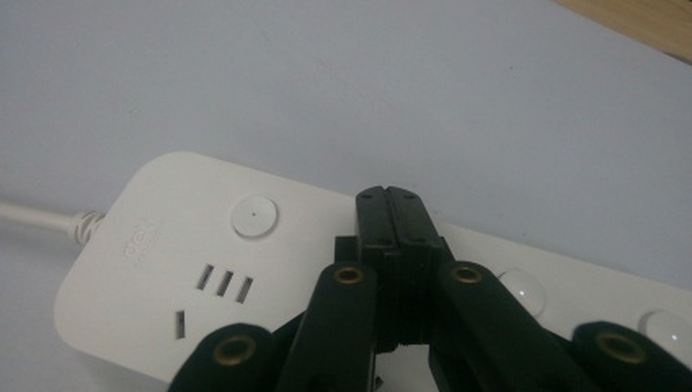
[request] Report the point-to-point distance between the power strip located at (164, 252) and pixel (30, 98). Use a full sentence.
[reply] From the power strip located at (164, 252) to pixel (30, 98) it is 0.13 meters.
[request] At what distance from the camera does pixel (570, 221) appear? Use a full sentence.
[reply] The depth of pixel (570, 221) is 0.15 meters.
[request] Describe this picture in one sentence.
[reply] A black robotic gripper is held over a white power strip with round buttons, which lies on a pale grey surface.
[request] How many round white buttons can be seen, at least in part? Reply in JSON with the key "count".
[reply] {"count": 3}
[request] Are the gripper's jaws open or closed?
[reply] The gripper's jaws are closed.
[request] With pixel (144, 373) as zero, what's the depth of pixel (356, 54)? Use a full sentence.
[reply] The camera's distance to pixel (356, 54) is greater than its distance to pixel (144, 373) by 0.09 meters.
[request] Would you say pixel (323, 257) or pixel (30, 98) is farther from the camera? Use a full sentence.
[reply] From the camera's viewpoint, the farther of pixel (323, 257) and pixel (30, 98) is pixel (30, 98).
